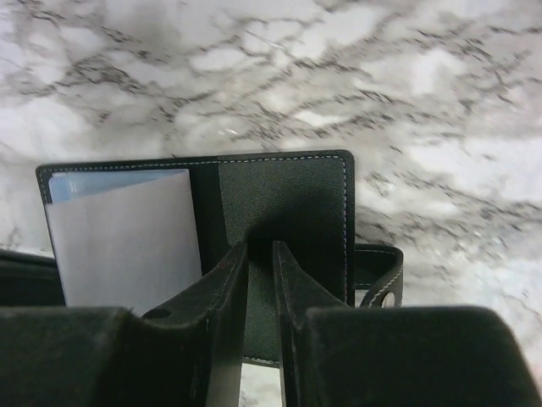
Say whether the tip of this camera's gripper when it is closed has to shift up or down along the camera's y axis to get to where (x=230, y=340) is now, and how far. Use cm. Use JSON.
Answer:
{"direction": "down", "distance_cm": 1.7}

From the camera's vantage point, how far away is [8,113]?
171mm

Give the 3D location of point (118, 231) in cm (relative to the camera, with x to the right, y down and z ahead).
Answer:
(-6.2, 1.1, 13.3)

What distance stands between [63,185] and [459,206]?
0.187 metres

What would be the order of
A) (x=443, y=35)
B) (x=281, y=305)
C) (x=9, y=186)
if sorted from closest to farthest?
1. (x=281, y=305)
2. (x=443, y=35)
3. (x=9, y=186)

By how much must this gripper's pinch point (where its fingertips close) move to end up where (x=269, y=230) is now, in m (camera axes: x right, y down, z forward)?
(0.004, -0.008, 0.001)

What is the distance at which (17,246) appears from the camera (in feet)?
0.635

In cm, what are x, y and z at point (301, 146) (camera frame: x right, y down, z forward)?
(1.2, -2.5, 14.0)

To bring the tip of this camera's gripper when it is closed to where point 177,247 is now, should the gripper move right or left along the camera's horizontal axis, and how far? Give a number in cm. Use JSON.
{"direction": "left", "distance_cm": 3.7}

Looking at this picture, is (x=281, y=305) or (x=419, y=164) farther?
(x=419, y=164)

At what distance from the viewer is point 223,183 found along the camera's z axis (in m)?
0.151

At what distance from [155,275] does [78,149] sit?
0.258ft

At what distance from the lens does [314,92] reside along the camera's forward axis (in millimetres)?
134

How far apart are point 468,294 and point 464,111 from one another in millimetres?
76

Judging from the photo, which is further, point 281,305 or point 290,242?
point 290,242

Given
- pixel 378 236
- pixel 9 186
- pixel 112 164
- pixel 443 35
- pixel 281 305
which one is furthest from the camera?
pixel 9 186

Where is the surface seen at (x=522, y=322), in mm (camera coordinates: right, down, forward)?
(104, 49, 138)

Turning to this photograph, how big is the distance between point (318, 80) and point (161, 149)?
0.078m

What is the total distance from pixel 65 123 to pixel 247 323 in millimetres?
135

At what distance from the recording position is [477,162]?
0.126 meters

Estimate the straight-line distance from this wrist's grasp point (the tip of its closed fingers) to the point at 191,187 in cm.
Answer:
4.3

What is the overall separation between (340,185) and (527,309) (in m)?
0.093

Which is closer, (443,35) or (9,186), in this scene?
(443,35)

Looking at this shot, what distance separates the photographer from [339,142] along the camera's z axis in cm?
13.6

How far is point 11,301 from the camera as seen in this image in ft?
0.402

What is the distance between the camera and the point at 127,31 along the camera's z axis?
0.145m

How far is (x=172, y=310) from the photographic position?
0.074 metres
